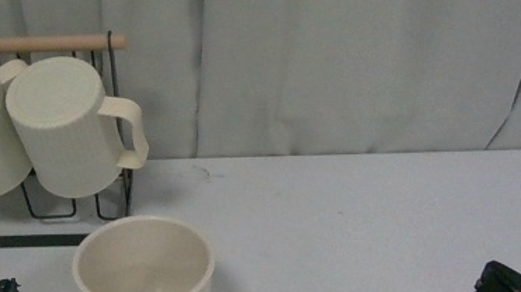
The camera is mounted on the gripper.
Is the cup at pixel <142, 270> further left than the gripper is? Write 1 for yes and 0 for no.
1
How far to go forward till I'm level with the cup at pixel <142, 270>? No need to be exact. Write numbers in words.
Two hundred fifty-seven millimetres.
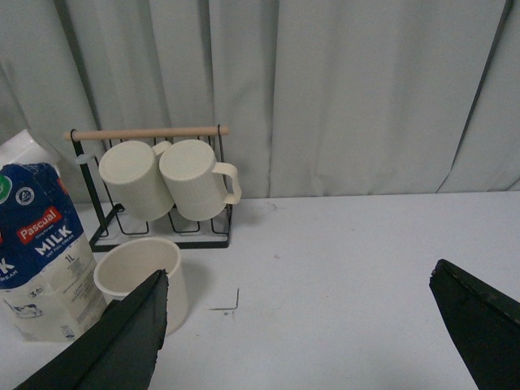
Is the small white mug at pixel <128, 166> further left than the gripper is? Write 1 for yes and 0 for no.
1
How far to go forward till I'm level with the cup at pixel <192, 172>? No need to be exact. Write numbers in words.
Three hundred four millimetres.
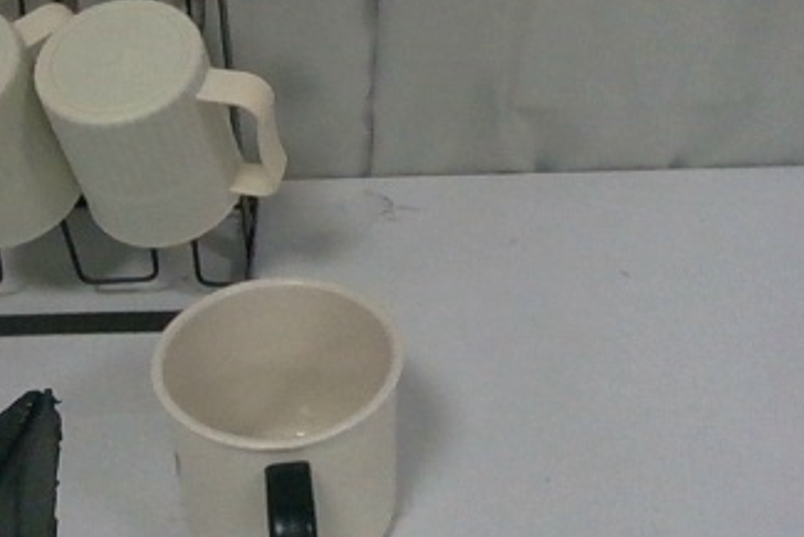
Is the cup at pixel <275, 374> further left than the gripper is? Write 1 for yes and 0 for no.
1
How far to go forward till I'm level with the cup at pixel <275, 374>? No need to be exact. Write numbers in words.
Two hundred fifty-six millimetres.
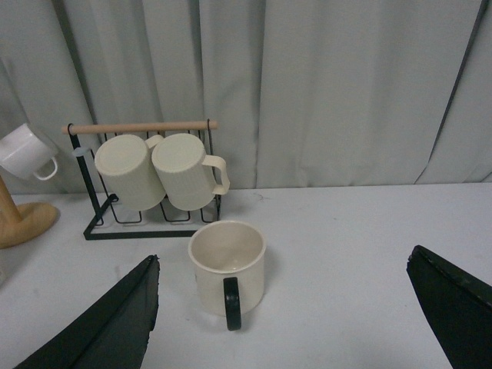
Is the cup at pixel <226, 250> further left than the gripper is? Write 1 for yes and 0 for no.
1
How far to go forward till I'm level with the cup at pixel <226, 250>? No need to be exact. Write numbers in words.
Two hundred fifty-seven millimetres.
